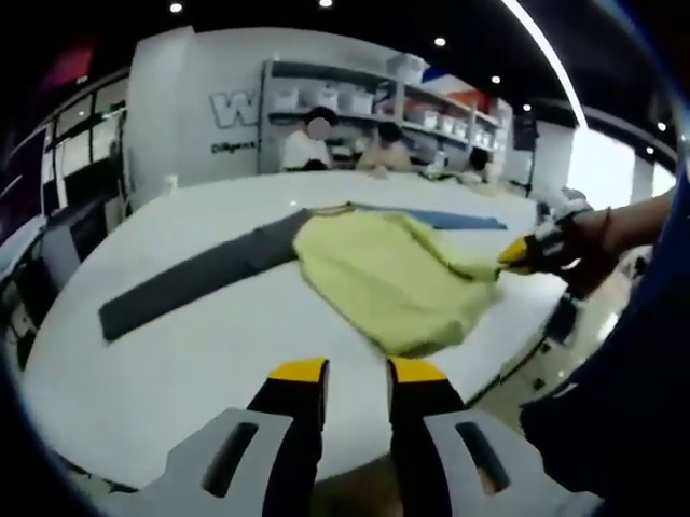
[request] Estimate the camera's range to the pale yellow knit garment at (383, 275). Don't guess: give 'None' if it isn't shown.
[reply] 0.29 meters
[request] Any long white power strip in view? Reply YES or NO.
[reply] NO
[request] At what distance from the camera does the dark grey strip appear? Don't guess: give 'None' if it isn't shown.
[reply] 0.26 meters
